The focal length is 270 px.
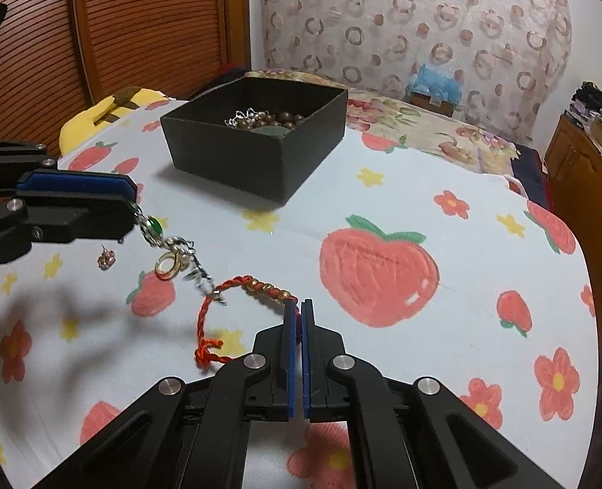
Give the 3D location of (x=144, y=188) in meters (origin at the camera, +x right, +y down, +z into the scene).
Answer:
(-0.148, -0.052, 0.221)

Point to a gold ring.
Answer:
(167, 265)

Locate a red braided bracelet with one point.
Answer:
(229, 292)

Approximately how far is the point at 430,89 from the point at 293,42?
1119 mm

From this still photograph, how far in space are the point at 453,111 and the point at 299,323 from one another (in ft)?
6.245

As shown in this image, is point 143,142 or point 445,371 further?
point 143,142

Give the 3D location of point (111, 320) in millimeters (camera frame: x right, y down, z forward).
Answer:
(-120, 49, 137)

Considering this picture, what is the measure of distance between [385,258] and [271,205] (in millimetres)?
92

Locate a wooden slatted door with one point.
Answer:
[144,10]

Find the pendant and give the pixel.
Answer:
(153, 227)

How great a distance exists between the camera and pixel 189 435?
2.29 inches

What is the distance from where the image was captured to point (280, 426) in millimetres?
107

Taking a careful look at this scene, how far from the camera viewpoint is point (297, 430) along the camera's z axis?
0.347ft

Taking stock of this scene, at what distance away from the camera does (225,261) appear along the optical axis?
0.169 meters

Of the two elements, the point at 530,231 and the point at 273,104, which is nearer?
the point at 530,231

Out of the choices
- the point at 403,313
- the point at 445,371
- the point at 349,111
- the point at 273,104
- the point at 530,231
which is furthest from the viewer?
the point at 349,111

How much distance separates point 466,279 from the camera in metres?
0.159

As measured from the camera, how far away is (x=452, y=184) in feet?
0.744

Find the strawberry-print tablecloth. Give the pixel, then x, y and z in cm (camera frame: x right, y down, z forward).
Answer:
(388, 217), at (6.6, -2.1, 19.6)

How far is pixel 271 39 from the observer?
176.9 cm

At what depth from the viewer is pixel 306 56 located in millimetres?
1780

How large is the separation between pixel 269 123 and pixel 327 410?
0.808ft

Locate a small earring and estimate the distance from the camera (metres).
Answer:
(106, 259), 0.164 metres
